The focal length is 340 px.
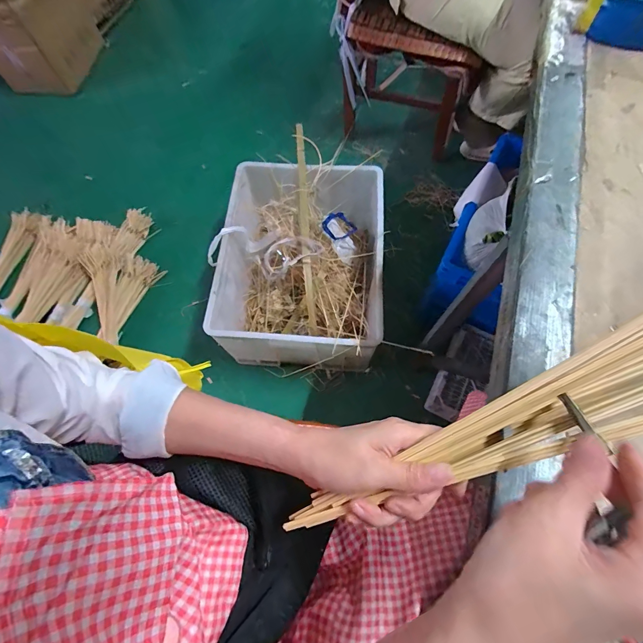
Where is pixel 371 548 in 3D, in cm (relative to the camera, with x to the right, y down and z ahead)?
(5.0, 22.6, 33.6)

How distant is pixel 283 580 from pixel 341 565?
7.0 cm

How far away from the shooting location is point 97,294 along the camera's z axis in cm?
104.9

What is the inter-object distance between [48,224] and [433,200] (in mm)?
1357

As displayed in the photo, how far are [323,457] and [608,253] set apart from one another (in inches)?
14.95

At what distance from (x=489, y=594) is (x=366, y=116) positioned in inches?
58.67

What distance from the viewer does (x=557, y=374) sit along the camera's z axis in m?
0.210

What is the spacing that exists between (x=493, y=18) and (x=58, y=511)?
1211 millimetres

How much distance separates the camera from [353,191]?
3.303ft

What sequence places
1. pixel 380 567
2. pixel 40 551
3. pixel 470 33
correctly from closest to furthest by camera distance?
pixel 40 551
pixel 380 567
pixel 470 33

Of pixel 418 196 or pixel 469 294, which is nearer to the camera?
pixel 469 294

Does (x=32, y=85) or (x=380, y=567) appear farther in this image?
(x=32, y=85)

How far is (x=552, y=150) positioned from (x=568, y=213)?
101mm

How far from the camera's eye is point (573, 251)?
0.375 metres

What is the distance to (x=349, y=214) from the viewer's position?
108.2cm

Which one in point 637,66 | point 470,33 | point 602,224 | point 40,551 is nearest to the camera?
point 40,551

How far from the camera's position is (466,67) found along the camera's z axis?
95.2 centimetres

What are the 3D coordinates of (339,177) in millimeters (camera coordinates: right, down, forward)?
(51, -414, 969)

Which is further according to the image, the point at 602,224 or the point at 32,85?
the point at 32,85

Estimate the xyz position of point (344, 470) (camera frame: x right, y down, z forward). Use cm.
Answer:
(1.6, 10.5, 23.9)

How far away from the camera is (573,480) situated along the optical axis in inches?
7.07

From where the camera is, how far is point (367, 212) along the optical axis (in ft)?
3.525

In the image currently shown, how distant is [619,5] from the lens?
0.513 metres
